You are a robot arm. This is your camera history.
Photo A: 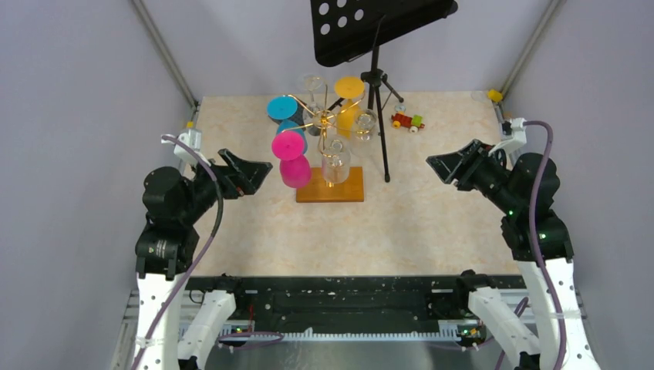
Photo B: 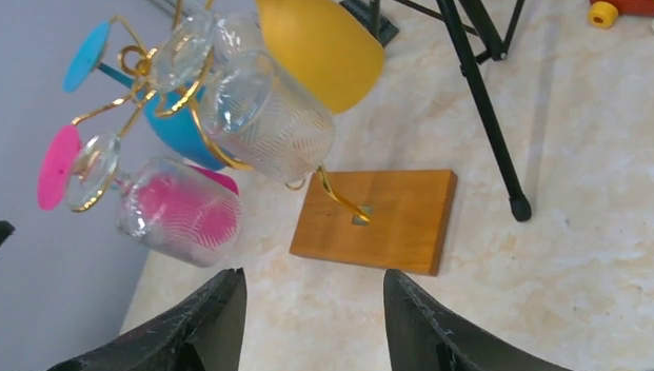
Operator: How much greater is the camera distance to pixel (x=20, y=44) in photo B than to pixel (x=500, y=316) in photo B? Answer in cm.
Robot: Subtracting the depth of pixel (x=500, y=316) in photo B from that of pixel (x=20, y=44) in photo B gives 33.4 cm.
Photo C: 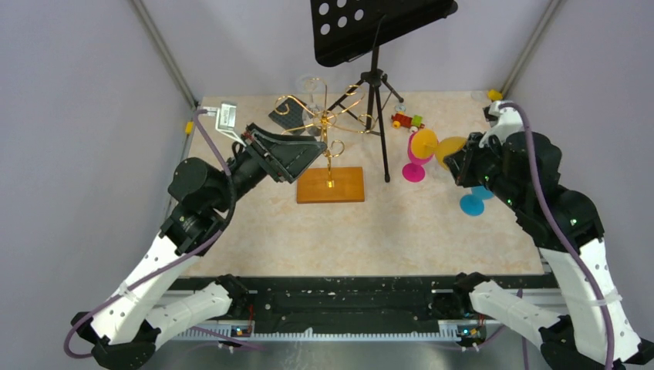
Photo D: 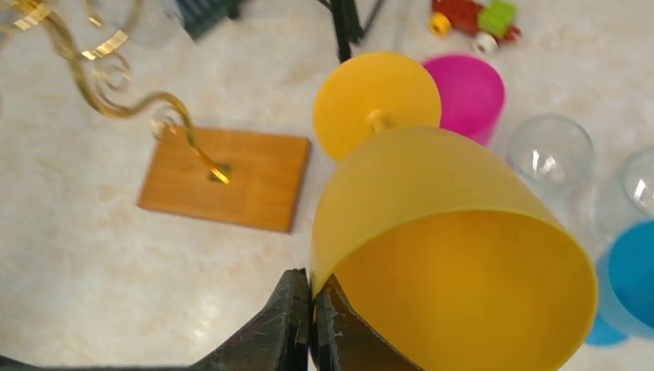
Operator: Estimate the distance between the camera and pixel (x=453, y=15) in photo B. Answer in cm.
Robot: The range from the camera to pixel (x=453, y=15) in photo B is 39.0 cm.
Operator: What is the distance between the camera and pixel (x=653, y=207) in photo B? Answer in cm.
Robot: The depth of pixel (x=653, y=207) in photo B is 39.4 cm.
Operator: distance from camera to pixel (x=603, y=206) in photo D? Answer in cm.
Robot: In camera coordinates, pixel (x=603, y=206) in photo D has a depth of 42.8 cm.
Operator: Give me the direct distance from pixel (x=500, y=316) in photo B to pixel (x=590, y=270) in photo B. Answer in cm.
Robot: Going straight from pixel (x=500, y=316) in photo B to pixel (x=590, y=270) in photo B covers 9.1 cm.
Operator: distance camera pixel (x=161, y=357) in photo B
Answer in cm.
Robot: The camera depth at pixel (x=161, y=357) in photo B is 7.5 cm.
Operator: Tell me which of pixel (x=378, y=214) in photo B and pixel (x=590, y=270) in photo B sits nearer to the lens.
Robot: For pixel (x=378, y=214) in photo B versus pixel (x=590, y=270) in photo B, closer to the camera is pixel (x=590, y=270) in photo B.
